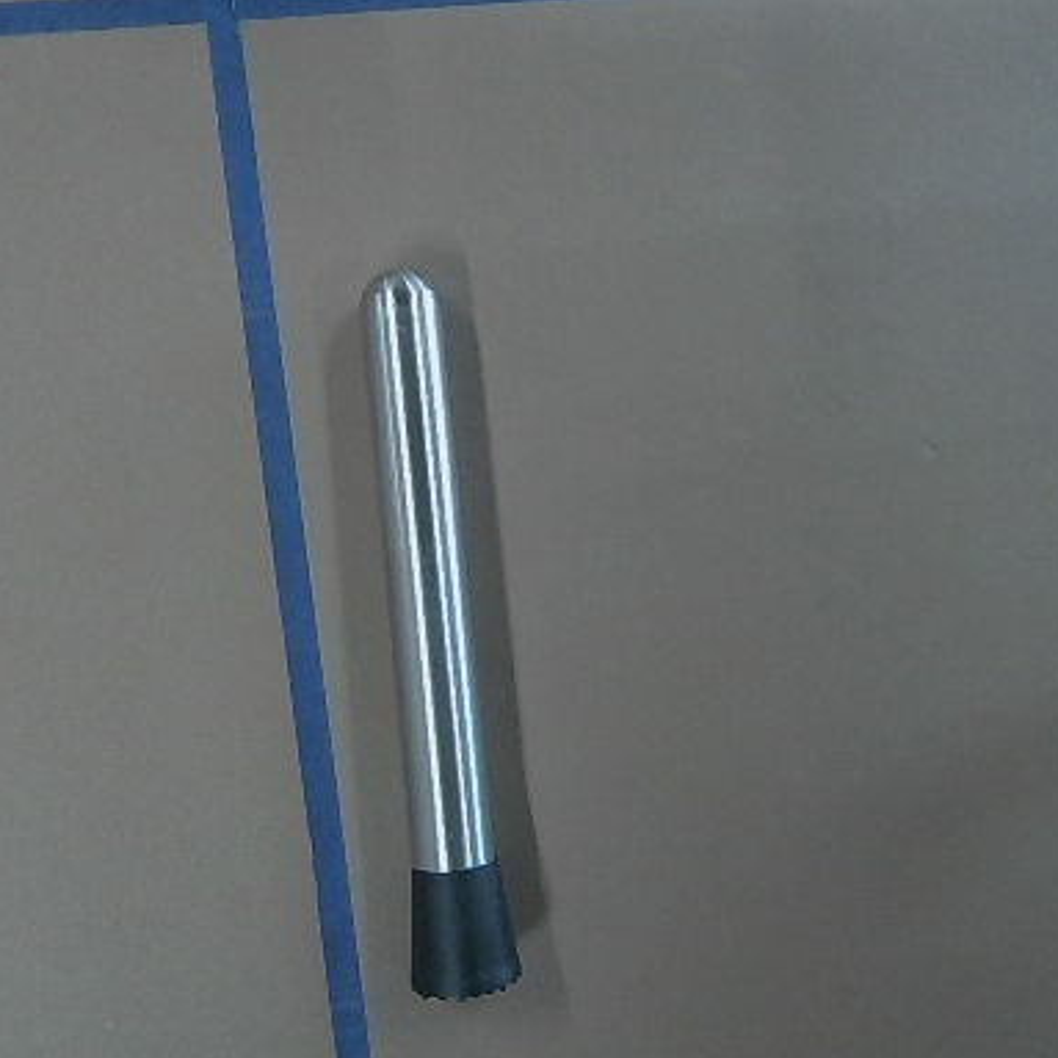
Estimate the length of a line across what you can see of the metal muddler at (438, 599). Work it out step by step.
Actual span ≈ 20.7 cm
Edges: (416, 276), (467, 995)
Span in the image = √((467 - 416)² + (995 - 276)²) = 721 px
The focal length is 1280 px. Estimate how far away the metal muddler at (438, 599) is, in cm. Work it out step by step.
Depth = focal length · actual span / span in the image = 1280 · 20.7 / 721 = 36.7 cm
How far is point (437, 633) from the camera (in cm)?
37.3
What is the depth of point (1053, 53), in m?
0.43
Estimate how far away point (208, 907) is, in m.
0.38
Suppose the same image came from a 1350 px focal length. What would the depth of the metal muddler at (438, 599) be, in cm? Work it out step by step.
Depth = focal length · actual span / span in the image = 1350 · 20.7 / 721 = 38.8 cm
